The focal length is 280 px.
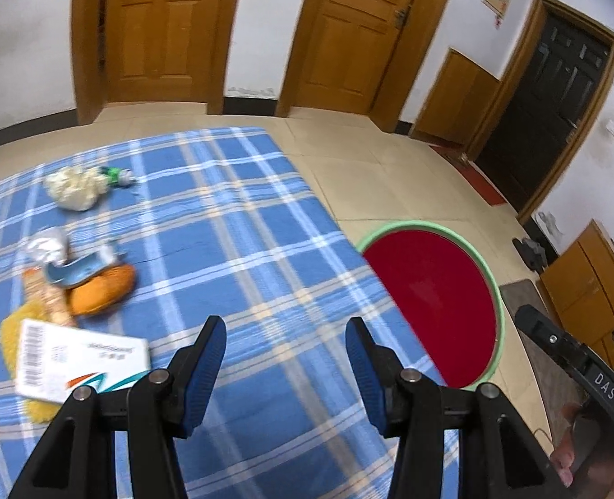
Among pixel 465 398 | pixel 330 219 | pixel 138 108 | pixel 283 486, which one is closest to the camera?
pixel 465 398

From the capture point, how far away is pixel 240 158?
33.4 centimetres

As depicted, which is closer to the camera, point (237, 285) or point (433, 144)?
point (237, 285)

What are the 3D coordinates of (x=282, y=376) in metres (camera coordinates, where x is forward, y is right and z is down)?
(0.180, -0.017, 0.089)

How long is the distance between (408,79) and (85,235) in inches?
85.13

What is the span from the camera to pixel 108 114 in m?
1.321

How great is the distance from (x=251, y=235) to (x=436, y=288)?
0.327m

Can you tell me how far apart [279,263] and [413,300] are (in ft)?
1.068

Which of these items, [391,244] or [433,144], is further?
[433,144]

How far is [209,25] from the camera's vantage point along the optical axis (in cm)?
119.5

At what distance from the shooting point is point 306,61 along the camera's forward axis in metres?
1.602

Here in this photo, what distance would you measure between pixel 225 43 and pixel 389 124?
136.3 centimetres

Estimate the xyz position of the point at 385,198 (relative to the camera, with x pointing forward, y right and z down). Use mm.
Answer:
(1377, 410, -263)

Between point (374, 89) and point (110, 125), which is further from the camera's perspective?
point (374, 89)

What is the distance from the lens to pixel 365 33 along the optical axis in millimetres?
1530

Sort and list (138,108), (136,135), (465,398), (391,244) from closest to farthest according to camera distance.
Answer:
(465,398), (391,244), (136,135), (138,108)

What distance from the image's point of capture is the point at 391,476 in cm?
14.3

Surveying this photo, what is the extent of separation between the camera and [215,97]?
4.747 feet

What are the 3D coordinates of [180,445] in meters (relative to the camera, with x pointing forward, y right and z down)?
(0.130, -0.078, 0.125)

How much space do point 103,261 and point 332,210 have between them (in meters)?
1.073

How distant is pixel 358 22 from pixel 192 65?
3.878 ft

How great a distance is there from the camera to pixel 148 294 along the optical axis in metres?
0.191

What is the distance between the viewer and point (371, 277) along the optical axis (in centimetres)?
25.8
